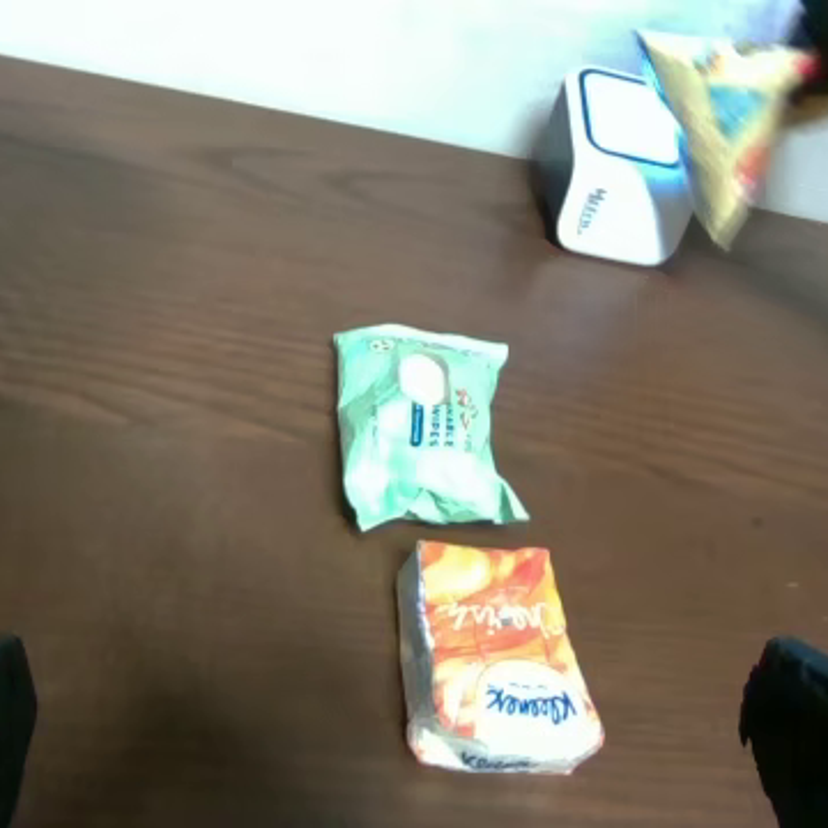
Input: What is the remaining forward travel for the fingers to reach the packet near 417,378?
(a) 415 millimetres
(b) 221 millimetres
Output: b
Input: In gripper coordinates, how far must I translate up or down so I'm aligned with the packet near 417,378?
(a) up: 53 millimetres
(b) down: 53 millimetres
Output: b
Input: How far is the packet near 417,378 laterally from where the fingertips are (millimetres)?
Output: Right: 14 millimetres
